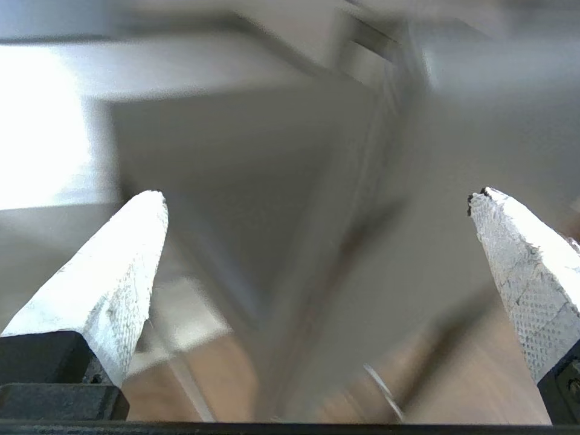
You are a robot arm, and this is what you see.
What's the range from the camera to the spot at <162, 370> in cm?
81.8
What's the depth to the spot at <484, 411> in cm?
90.0
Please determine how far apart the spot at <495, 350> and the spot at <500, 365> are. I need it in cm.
4.3
